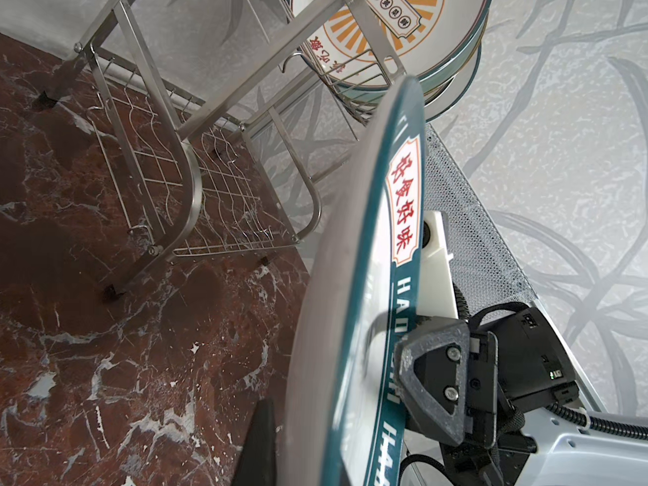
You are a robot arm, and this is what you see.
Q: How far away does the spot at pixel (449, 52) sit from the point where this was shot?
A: 32.1cm from the camera.
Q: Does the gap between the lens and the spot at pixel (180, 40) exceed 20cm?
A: yes
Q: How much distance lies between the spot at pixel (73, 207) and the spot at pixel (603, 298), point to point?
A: Looks like 85.9cm.
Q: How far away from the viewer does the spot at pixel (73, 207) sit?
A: The depth is 33.1cm.
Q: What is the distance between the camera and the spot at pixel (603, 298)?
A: The depth is 66.4cm.
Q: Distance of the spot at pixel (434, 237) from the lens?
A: I'd estimate 24.3cm.
